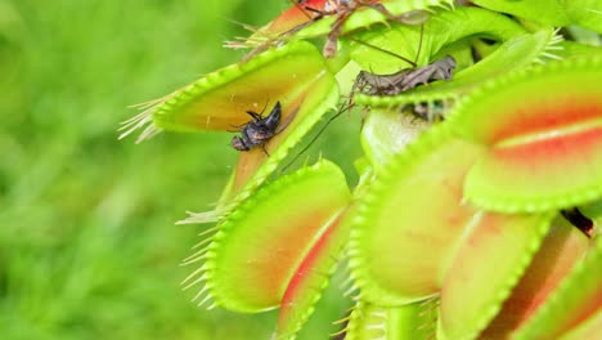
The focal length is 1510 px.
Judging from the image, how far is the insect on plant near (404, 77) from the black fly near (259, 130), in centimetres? 2.0 cm
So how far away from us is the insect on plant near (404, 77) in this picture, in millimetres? 182 mm
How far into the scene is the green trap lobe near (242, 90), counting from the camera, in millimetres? 187 mm
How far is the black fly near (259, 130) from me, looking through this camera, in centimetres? 18.8 cm
